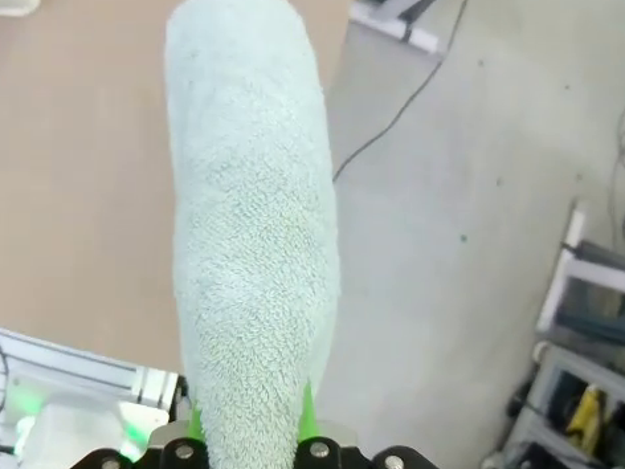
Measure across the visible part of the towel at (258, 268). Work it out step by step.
True size: about 4.9 cm
Edges: (173, 272), (337, 265)
Size in pixels = sqrt((337 - 173)^2 + (272 - 265)^2) = 164 px
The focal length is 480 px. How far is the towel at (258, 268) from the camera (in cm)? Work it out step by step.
Distance from the camera = focal length * true size / size in pixels = 480 * 4.9 / 164 = 14.3 cm
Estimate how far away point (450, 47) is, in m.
1.387
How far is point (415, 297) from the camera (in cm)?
151.6
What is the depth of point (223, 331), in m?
0.123
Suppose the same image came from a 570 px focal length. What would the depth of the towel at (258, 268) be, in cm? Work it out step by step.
Distance from the camera = focal length * true size / size in pixels = 570 * 4.9 / 164 = 17.0 cm
